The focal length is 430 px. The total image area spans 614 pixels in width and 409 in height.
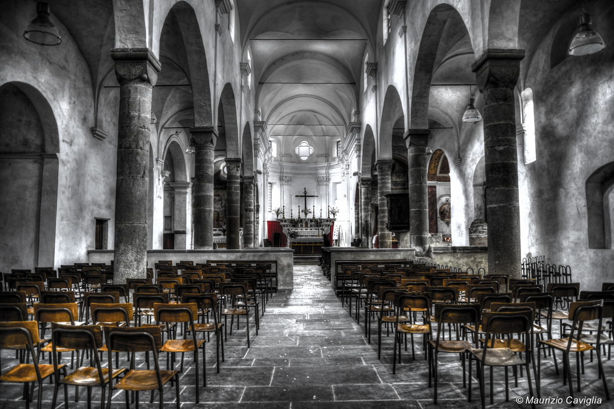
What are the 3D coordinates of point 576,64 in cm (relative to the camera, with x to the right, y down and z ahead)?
(692, -361, 1105)

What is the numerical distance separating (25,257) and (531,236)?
15.0 metres

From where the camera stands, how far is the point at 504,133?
785cm

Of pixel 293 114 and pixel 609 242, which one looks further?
pixel 293 114

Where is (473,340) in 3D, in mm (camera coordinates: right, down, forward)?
(2092, 1708, 5387)

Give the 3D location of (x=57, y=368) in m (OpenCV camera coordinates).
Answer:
(-1.93, 1.27, 3.32)

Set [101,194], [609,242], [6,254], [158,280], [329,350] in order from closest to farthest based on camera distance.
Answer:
[329,350] < [158,280] < [609,242] < [6,254] < [101,194]

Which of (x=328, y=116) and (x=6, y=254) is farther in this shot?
(x=328, y=116)

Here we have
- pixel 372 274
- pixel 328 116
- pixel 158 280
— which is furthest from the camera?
pixel 328 116

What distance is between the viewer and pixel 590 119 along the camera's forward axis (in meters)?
10.5

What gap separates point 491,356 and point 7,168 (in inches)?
540

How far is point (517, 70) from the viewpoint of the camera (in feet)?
26.1

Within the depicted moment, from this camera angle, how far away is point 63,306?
4.16m

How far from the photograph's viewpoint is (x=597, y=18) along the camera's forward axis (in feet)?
34.0

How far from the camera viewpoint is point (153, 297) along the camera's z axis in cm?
484

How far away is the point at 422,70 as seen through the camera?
42.6ft

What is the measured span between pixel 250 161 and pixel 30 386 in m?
21.1

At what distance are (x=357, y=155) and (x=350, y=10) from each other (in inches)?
321

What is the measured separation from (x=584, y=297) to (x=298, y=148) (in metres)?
34.0

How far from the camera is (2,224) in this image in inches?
484

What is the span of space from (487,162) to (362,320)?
12.3 ft

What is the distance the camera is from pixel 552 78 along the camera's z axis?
12.0m

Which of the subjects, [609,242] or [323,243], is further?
[323,243]
